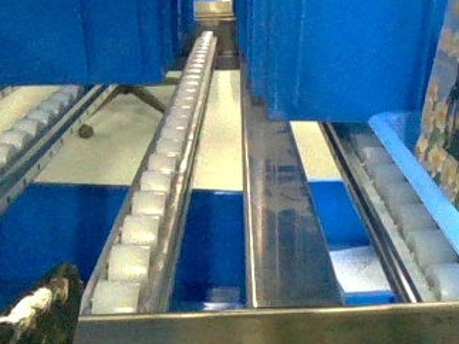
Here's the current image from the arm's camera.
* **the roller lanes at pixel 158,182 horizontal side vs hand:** left
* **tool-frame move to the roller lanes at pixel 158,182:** 3.4 inches left; 6.3 inches down; 10.4 inches forward
